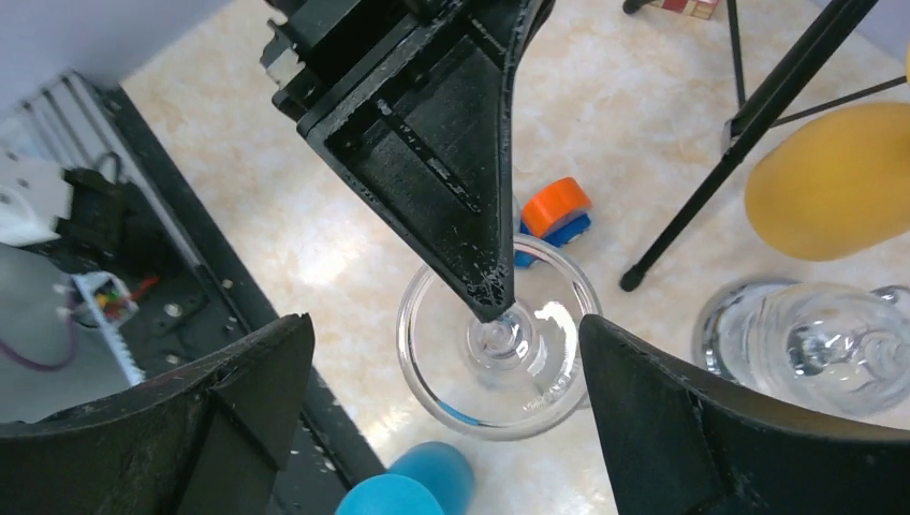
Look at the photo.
From the lens, the blue-and-orange toy at (554, 214) is about 42.4 centimeters away.
The side offset from the fingertips to the blue-and-orange toy at (554, 214) works out to 9.5 centimeters to the right.
